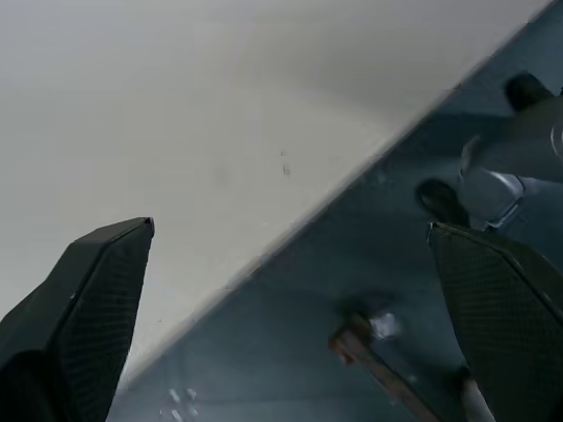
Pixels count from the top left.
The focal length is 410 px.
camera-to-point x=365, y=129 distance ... 23.0 centimetres
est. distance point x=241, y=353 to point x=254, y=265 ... 75.1 centimetres
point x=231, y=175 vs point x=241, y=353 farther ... point x=241, y=353
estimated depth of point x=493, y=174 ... 48.4 centimetres
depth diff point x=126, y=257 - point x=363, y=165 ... -14.3 centimetres
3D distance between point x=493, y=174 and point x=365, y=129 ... 32.3 centimetres
